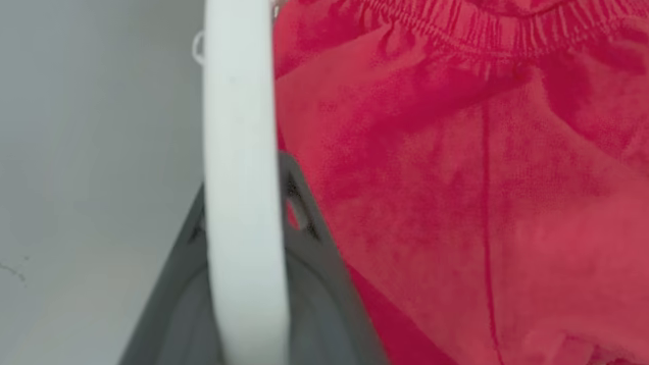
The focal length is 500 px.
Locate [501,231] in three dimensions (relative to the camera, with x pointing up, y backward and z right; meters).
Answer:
(-0.013, -0.141, 0.046)

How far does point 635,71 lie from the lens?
6.17 inches

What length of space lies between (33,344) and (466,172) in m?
0.17

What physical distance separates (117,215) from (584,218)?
6.20 inches

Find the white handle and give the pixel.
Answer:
[240,46]

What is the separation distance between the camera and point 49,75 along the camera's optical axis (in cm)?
17.9

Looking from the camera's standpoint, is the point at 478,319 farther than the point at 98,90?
No

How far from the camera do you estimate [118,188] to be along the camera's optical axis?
0.626ft

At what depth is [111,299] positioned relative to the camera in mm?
194

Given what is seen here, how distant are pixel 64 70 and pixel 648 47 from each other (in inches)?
7.82

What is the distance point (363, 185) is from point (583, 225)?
0.186ft

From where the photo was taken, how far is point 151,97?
192 mm

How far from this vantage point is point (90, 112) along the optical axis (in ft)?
0.61

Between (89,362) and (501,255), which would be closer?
(501,255)

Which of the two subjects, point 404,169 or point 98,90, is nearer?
point 404,169

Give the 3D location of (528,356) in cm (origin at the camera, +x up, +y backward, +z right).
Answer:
(-4.4, -14.0, 5.1)

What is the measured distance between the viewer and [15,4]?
6.83 inches

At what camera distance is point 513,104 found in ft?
0.53
